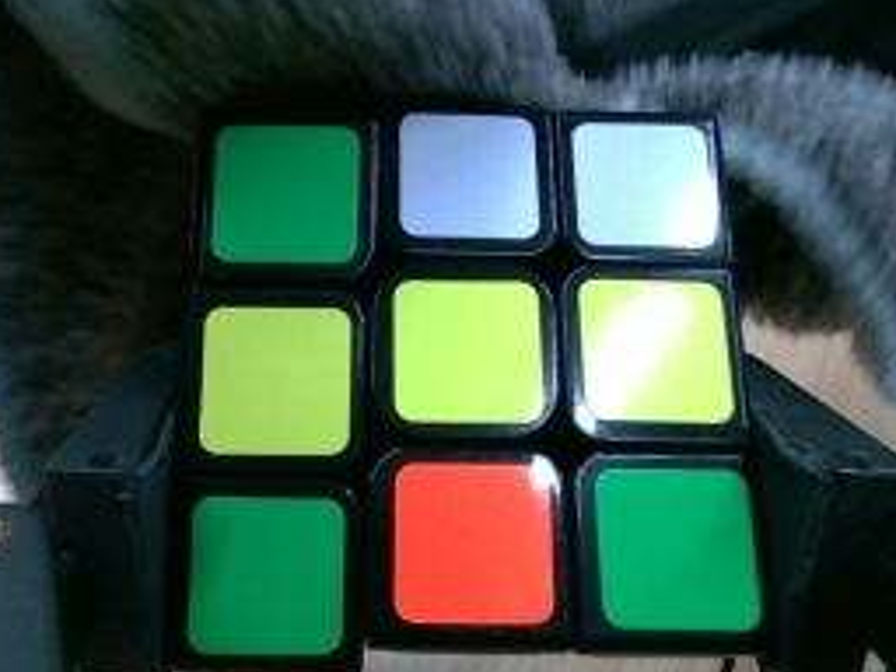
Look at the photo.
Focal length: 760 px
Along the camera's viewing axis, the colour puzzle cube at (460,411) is 8.7 centimeters out.
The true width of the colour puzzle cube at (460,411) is 6.5 centimeters.
